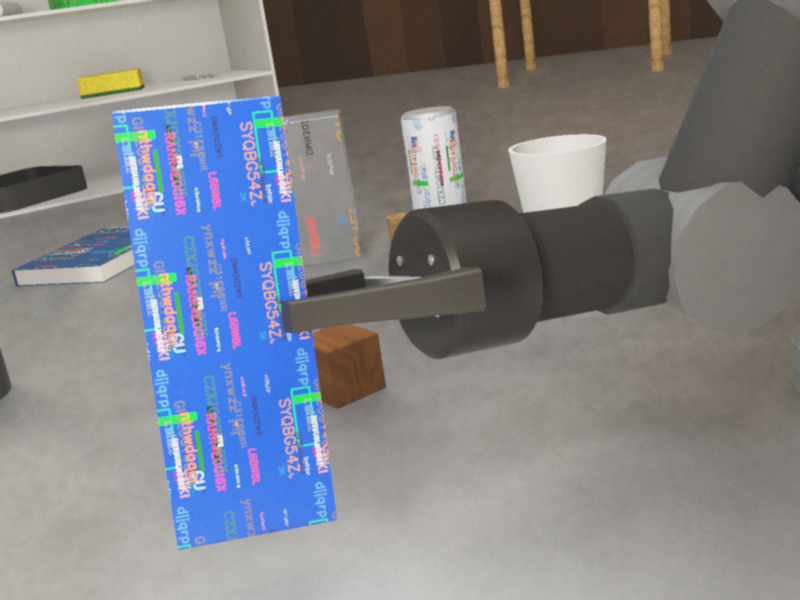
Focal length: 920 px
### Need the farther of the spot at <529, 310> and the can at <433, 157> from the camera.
The can at <433, 157>.

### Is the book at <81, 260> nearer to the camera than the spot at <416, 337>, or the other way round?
The spot at <416, 337>.

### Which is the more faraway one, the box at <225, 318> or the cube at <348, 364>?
The cube.

